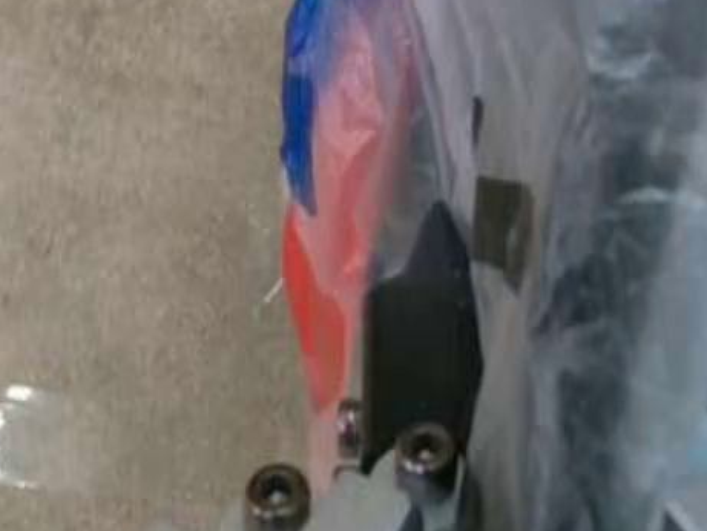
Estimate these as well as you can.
the depth at the surface at [37, 174] in centimeters? Tell me briefly.
Maybe 47.5 cm.
Tell me the distance between the camera and the surface at [152, 211]. Measure in centimeters. Answer in a sentence.
Its depth is about 47.8 cm.
What depth would a depth sensor at the camera report for the surface at [293, 436] in centimeters? Tell me briefly.
Close to 45.6 cm.
Guess how far the surface at [287, 441] is from the lens. Measure in centimeters. Tell me briefly.
About 45.5 cm from the camera.
